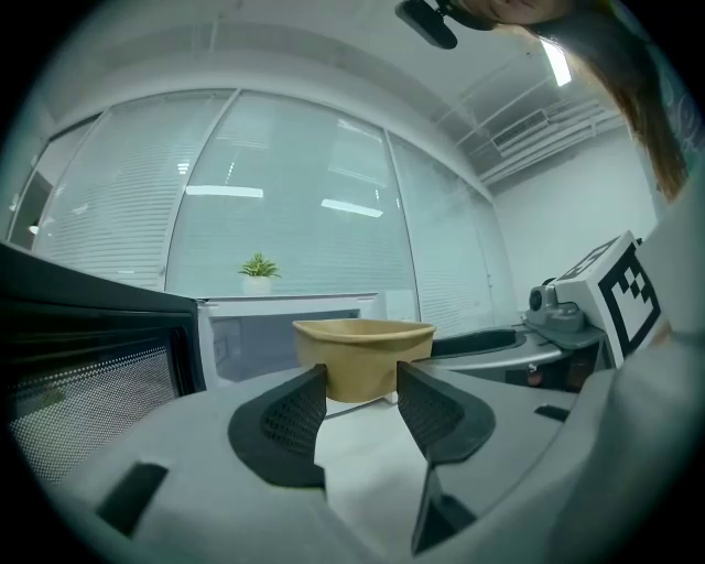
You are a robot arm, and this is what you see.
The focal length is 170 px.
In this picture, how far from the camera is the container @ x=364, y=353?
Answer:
about 9.5 cm
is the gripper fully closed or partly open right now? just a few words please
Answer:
partly open, around something
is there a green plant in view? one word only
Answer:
yes
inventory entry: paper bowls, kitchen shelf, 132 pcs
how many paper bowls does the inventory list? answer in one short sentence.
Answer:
the inventory lists 132 paper bowls.
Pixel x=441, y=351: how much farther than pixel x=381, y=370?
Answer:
about 5.4 cm
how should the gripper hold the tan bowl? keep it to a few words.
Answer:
gently, keeping it level
